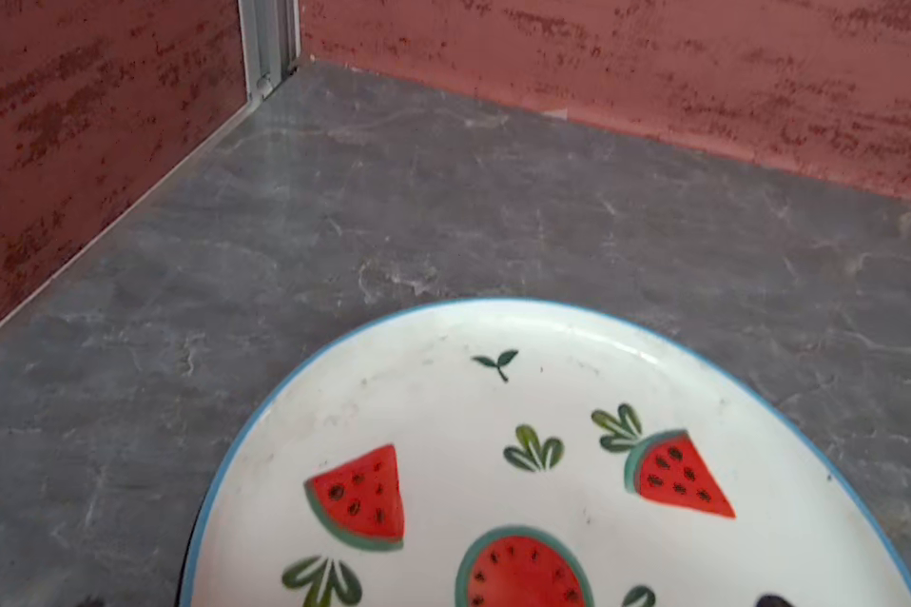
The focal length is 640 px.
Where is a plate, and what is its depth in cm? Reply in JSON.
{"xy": [506, 514], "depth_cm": 20.5}
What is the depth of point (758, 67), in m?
0.434
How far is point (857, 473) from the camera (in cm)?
26.5
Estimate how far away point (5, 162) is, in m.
0.326
